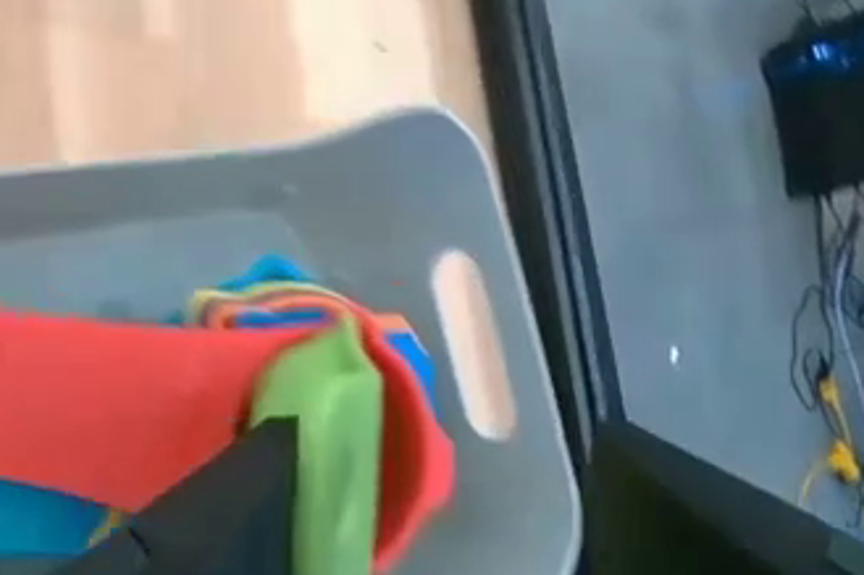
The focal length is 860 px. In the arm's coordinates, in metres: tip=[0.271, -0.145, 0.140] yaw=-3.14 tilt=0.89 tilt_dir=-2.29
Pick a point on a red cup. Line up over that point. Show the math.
Red cup: pixel (87, 397)
Where the gripper would land: (32, 486)
Offset right in the image ≈ -0.012 m (as if seen from straight overhead; perspective puts the point's pixel right of the landing spot)
Offset up in the image ≈ 0.015 m
Image right, in the arm's axes = (cos(yaw), sin(yaw)) = (cos(-3.14), sin(-3.14)) = (-1.000, -0.002)
Image up, in the arm's axes = (-sin(yaw), cos(yaw)) = (0.002, -1.000)
Move = offset right · image right + offset up · image up = -0.012 · (-1.000, -0.002) + 0.015 · (0.002, -1.000) = (0.012, -0.015) m
New position = tip + move = (0.271, -0.145) + (0.012, -0.015) = (0.283, -0.160) m
Length of the move = √(0.012² + (-0.015)²) = 0.019 m
Already lined up (within 0.02 m)? 0.019 < 0.02, so yes
